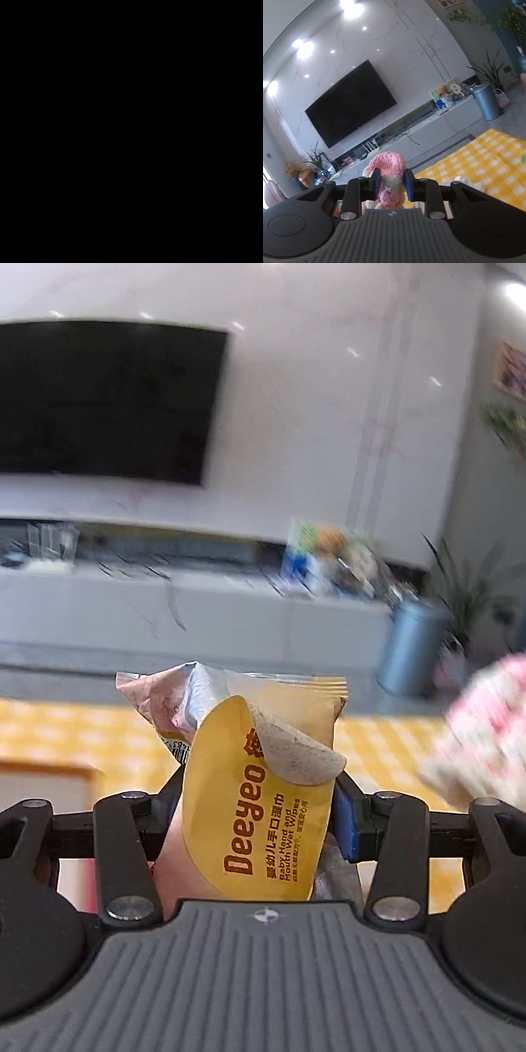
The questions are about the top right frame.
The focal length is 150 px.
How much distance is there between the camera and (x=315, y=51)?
1.810m

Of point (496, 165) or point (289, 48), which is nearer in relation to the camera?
point (496, 165)

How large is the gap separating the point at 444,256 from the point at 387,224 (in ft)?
0.084

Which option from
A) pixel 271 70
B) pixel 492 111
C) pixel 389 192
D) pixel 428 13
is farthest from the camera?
pixel 271 70

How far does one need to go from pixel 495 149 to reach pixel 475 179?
0.156 meters

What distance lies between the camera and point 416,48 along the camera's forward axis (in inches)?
68.93

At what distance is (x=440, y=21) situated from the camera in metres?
1.615

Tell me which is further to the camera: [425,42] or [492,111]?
[425,42]

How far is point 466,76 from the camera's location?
5.912 ft

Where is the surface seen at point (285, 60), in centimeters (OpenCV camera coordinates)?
(-179.4, -118.8, 181.3)

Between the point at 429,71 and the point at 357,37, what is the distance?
1085 millimetres

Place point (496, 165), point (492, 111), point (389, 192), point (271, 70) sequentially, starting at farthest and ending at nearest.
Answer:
point (271, 70), point (492, 111), point (496, 165), point (389, 192)

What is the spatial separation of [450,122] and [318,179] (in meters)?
2.099

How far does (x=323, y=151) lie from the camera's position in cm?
219.6

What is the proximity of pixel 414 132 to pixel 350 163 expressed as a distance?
1.084 metres

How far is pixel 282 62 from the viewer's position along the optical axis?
1.806 meters

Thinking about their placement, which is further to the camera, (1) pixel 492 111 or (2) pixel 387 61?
(2) pixel 387 61

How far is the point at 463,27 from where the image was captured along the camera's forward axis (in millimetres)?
1612

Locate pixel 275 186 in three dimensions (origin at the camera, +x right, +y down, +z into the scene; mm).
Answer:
(-1456, 658, 1345)

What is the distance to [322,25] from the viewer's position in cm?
166.3

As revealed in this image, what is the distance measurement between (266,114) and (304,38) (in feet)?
5.263

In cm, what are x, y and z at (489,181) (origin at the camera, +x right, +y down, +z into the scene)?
(29.8, 15.3, 38.9)

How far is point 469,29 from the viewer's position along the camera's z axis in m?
1.609
